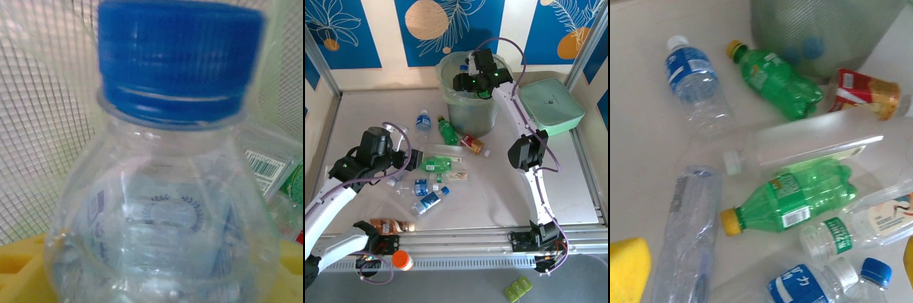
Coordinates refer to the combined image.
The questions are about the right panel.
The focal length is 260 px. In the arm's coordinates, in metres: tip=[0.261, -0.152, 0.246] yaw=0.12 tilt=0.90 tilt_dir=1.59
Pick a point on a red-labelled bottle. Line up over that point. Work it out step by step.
Red-labelled bottle: pixel (866, 95)
Spot straight below the gripper: (754, 269)
Gap right in the image ≈ 0.146 m
Gap up in the image ≈ 0.214 m
Image right, in the arm's axes = (cos(yaw), sin(yaw)) = (cos(0.12), sin(0.12)) = (0.993, 0.120)
Image up, in the arm's axes = (-sin(yaw), cos(yaw)) = (-0.120, 0.993)
Move = gap right × image right + gap up × image up = 0.146 × (0.993, 0.120) + 0.214 × (-0.120, 0.993) = (0.119, 0.230) m
Target = tip + move = (0.261, -0.152) + (0.119, 0.230) = (0.380, 0.078) m
Distance to move = √(0.119² + 0.230²) = 0.259 m
Lined up already (within 0.02 m)? 0.259 ≥ 0.02, so no
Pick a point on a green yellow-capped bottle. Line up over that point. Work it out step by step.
Green yellow-capped bottle: pixel (791, 198)
Spot straight below the gripper: (754, 269)
Gap right in the image ≈ 0.035 m
Gap up in the image ≈ 0.068 m
Image right, in the arm's axes = (cos(yaw), sin(yaw)) = (cos(0.12), sin(0.12)) = (0.993, 0.120)
Image up, in the arm's axes = (-sin(yaw), cos(yaw)) = (-0.120, 0.993)
Move = gap right × image right + gap up × image up = 0.035 × (0.993, 0.120) + 0.068 × (-0.120, 0.993) = (0.027, 0.072) m
Target = tip + move = (0.261, -0.152) + (0.027, 0.072) = (0.288, -0.080) m
Distance to move = √(0.027² + 0.072²) = 0.077 m
Lined up already (within 0.02 m)? 0.077 ≥ 0.02, so no
